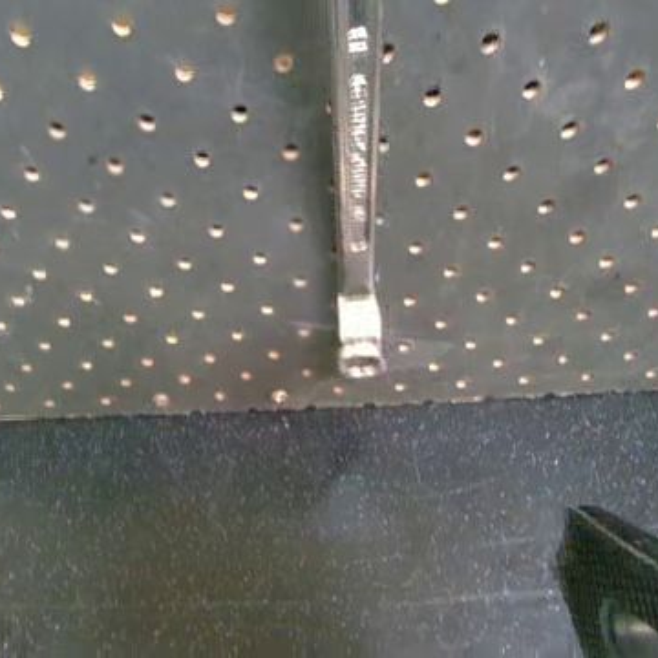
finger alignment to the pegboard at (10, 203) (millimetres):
left: 87, up: 27
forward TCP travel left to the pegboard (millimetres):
111
